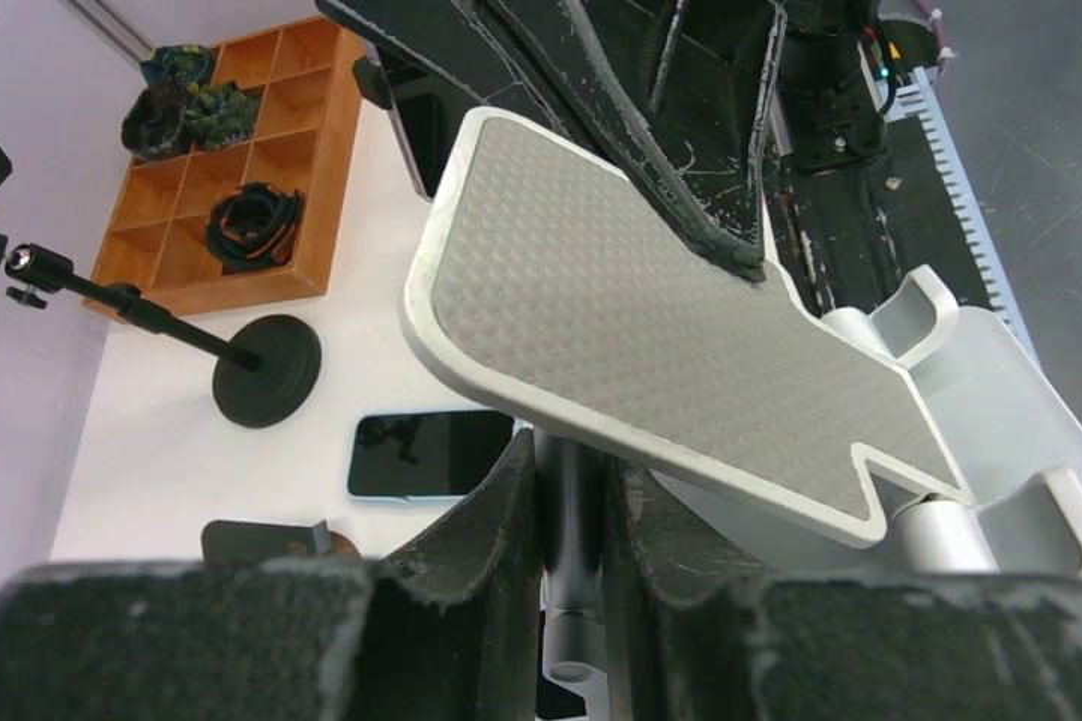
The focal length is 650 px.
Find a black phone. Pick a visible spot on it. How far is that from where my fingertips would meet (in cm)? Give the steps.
Where the fingertips would meet: pixel (572, 443), depth ≈ 14.9 cm
Black phone: pixel (427, 454), depth ≈ 52.6 cm
Ahead = object depth - fingertip depth = 52.6 - 14.9 = 37.7 cm
Right of the fingertips ≈ -12.3 cm
Down from the fingertips ≈ 5.6 cm
Distance = sqrt(ahead^2 + right^2 + down^2) = sqrt(37.7^2 + (-12.3)^2 + 5.6^2) = 40.0 cm
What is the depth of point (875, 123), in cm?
52.3
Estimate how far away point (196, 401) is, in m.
0.630
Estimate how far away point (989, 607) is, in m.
0.033
